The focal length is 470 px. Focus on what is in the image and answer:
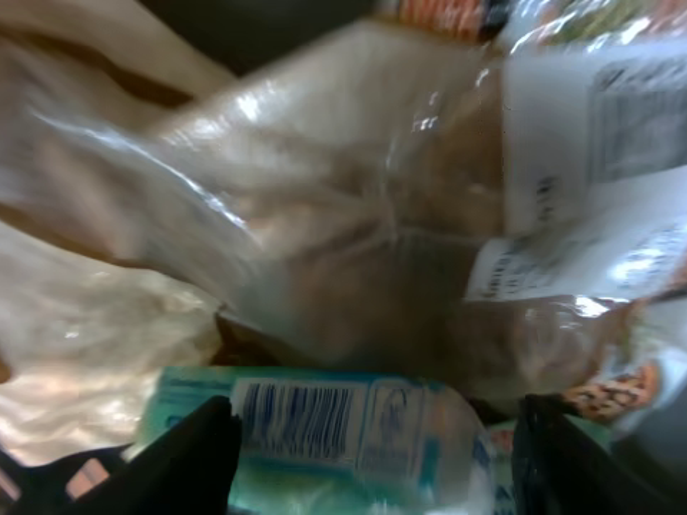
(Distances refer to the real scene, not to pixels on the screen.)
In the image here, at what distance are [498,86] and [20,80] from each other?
72mm

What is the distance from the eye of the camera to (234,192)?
8.2 centimetres

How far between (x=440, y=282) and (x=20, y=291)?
3.27 inches

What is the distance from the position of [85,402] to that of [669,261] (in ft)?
0.443

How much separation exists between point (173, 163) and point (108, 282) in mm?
35

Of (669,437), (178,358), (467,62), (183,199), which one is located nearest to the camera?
(467,62)

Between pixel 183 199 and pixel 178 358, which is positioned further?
pixel 178 358

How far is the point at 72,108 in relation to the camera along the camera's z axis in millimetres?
75

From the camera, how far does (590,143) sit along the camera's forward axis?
63 mm

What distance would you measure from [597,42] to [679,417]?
126mm

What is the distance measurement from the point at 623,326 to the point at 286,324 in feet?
0.226

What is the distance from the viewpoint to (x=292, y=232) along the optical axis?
85 mm

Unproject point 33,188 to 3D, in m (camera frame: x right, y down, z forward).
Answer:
(-0.055, -0.012, 0.083)

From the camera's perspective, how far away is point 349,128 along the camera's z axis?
0.071 metres

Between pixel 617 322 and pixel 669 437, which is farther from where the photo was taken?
pixel 669 437

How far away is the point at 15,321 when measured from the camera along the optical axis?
0.319 feet

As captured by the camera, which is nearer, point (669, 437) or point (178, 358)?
point (178, 358)

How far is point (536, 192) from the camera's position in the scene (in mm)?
69

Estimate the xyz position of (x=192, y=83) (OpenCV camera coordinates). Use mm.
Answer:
(-25, -29, 77)

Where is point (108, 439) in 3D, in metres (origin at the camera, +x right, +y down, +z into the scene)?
(-0.069, 0.053, 0.137)

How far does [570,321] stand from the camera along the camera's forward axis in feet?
0.300

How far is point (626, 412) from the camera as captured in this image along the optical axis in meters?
0.130

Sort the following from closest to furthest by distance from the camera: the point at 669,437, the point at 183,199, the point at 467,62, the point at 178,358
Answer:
1. the point at 467,62
2. the point at 183,199
3. the point at 178,358
4. the point at 669,437
